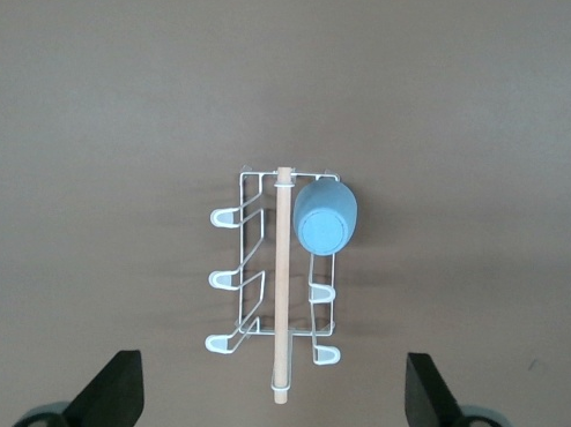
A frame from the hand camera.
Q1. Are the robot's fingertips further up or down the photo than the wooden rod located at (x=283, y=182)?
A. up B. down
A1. B

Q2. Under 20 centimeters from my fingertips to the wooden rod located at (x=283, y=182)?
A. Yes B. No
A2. B

